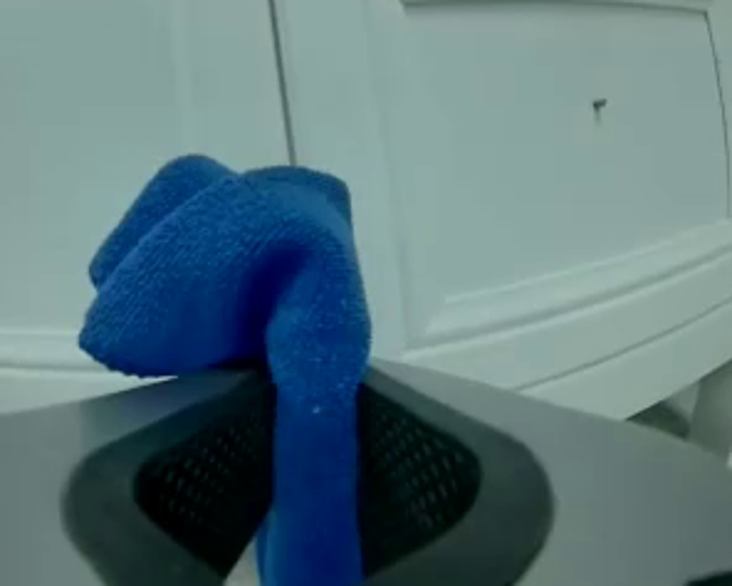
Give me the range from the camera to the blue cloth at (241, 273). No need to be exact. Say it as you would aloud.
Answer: Eighty-seven millimetres
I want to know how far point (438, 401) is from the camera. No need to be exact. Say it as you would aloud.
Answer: Eighty-seven millimetres
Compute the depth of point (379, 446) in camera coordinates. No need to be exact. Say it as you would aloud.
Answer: Ninety-five millimetres
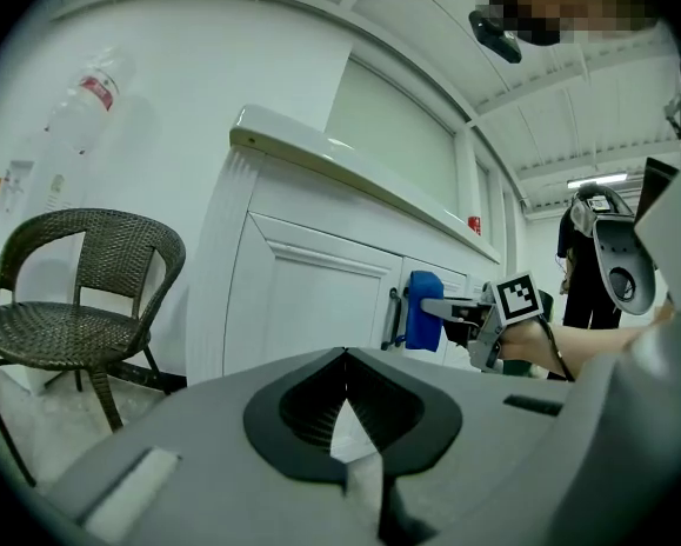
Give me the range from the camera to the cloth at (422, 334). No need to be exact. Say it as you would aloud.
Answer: Three hundred three millimetres
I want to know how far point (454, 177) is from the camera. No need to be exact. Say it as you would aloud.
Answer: One thousand six hundred nine millimetres
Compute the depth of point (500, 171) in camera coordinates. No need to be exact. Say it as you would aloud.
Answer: Two thousand fourteen millimetres
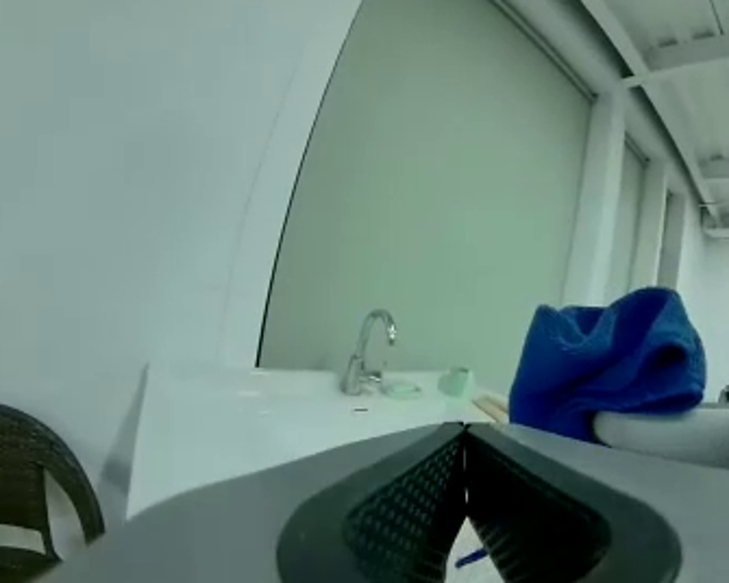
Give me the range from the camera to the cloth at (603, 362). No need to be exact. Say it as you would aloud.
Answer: One hundred four millimetres
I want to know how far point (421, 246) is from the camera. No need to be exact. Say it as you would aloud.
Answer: One thousand one hundred ninety-seven millimetres
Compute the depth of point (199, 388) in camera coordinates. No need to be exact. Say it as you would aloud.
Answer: Seven hundred thirty-five millimetres
